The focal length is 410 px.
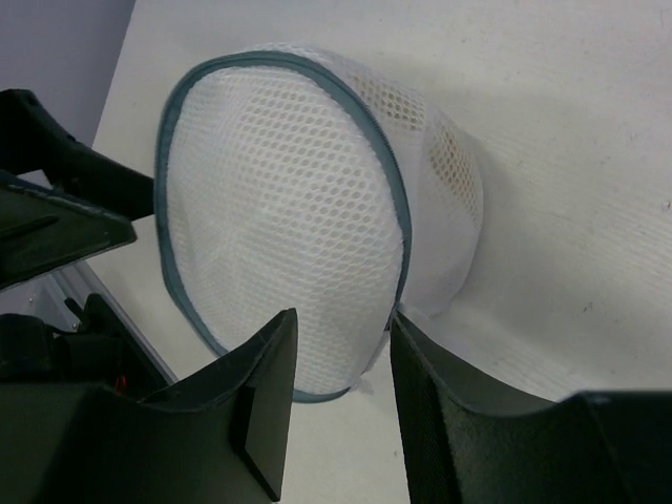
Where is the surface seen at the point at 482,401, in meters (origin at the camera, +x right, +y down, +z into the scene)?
(0.023, 0.024, 0.068)

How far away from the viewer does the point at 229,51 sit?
427 millimetres

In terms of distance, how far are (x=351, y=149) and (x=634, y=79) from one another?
0.597 ft

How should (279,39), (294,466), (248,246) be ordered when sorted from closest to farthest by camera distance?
(248,246)
(294,466)
(279,39)

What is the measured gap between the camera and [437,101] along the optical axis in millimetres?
289

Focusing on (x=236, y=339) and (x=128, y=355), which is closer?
(x=236, y=339)

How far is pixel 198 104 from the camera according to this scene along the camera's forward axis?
0.185 m

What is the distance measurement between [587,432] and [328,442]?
322 mm

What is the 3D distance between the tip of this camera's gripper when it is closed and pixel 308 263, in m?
0.025

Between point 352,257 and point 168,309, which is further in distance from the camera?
point 168,309

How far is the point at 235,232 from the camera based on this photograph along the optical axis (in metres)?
0.180

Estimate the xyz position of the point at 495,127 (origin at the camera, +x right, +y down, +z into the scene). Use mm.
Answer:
(97, -84, 265)

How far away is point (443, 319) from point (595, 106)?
0.509ft

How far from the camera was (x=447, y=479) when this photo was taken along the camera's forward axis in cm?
6.4

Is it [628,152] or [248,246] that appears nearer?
[248,246]

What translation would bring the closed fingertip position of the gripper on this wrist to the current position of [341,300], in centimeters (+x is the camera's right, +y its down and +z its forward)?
(0.0, -0.1, 1.4)

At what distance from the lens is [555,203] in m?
0.241

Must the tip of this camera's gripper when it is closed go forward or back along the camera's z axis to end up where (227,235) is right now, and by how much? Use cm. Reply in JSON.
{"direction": "forward", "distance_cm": 3.5}

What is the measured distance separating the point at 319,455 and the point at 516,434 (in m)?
0.318

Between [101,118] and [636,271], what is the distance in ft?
2.167

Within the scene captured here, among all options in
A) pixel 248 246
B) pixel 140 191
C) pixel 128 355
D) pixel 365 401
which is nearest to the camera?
pixel 248 246

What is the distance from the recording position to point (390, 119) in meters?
0.164

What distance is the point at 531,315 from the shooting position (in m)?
0.245

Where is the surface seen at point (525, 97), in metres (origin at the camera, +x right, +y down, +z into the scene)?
(0.113, -0.101, 0.255)

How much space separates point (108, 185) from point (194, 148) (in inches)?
4.82

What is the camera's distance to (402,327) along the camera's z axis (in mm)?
123

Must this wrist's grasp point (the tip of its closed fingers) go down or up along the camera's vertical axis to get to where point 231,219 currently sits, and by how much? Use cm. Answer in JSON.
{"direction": "up", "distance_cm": 3.5}
